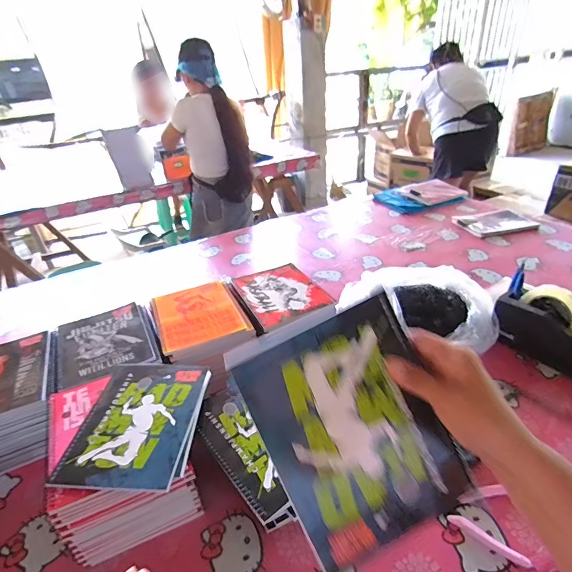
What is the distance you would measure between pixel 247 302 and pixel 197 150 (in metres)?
1.318

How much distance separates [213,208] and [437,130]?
1.495 meters

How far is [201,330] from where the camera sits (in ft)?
2.136

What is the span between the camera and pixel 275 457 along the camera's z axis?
0.930ft

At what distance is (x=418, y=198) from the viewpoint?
4.792 feet

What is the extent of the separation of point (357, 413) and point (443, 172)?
99.94 inches

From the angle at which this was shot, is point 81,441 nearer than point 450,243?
Yes

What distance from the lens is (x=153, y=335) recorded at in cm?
65.0

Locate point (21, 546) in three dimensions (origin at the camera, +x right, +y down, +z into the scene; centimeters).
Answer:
(-35.4, 34.9, 45.3)

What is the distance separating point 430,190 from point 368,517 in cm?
143.9

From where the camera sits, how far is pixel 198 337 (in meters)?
0.636

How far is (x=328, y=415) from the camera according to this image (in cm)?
29.2

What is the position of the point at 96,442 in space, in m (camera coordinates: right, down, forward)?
(-0.241, 0.199, 0.444)

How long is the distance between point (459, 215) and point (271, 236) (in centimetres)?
66.3

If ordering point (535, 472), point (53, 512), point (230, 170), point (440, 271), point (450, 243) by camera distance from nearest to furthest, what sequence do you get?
1. point (535, 472)
2. point (53, 512)
3. point (440, 271)
4. point (450, 243)
5. point (230, 170)

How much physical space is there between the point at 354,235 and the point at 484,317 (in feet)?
1.986

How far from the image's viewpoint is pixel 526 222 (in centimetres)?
121.6

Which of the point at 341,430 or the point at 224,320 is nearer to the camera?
the point at 341,430

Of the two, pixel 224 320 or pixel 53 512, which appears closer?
pixel 53 512

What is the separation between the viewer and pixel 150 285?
1094 millimetres

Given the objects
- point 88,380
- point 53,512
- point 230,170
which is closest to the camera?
point 53,512

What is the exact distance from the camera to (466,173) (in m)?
2.422

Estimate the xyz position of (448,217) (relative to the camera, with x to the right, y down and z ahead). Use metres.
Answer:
(0.572, -0.234, 1.323)
